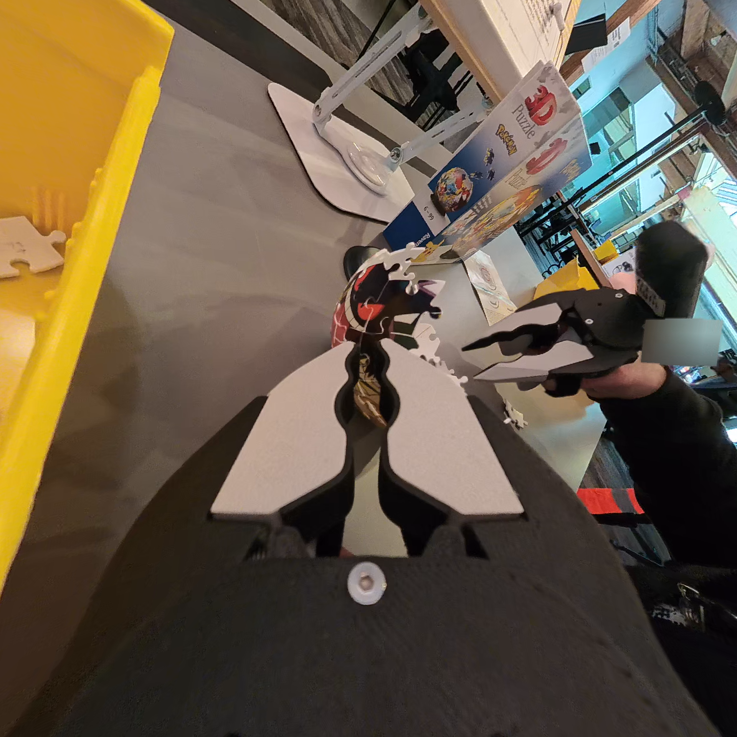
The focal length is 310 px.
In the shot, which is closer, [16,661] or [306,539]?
[306,539]

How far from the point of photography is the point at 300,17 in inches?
99.40

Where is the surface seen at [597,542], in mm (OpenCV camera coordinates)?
(43, 33, 58)

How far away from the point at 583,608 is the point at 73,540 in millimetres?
155

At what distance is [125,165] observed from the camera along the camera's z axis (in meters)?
0.071

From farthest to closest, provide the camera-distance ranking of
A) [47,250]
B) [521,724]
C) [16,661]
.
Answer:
1. [47,250]
2. [16,661]
3. [521,724]

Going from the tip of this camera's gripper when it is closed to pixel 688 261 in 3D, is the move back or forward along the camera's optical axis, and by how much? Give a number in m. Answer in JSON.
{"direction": "forward", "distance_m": 0.072}

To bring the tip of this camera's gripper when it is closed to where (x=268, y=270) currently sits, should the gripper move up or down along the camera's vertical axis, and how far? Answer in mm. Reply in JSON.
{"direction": "up", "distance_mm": 61}

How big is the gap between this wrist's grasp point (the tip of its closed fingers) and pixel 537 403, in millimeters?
410

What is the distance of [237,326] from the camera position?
0.189m

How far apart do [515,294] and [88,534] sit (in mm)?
694

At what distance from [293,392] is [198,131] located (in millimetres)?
259

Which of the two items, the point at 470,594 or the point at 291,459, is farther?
the point at 291,459

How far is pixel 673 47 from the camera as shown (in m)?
4.646

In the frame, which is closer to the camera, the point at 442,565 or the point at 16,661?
the point at 442,565

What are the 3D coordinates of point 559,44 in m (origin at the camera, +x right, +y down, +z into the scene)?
(0.222, -0.378, 0.360)

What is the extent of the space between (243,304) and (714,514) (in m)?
0.519

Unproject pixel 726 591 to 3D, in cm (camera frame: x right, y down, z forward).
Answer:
(29.3, 18.3, 25.3)

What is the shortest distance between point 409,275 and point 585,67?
5.042m

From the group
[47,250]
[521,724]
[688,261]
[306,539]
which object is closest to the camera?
[521,724]

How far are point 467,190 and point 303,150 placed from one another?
173 millimetres

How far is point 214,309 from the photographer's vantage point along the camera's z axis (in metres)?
0.184

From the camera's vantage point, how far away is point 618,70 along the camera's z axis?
15.616ft

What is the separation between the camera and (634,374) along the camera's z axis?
1.005 feet

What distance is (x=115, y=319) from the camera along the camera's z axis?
14.8 centimetres

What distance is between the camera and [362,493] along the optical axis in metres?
0.198

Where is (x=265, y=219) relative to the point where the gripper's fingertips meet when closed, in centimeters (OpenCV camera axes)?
(-8.2, -10.7, 10.2)
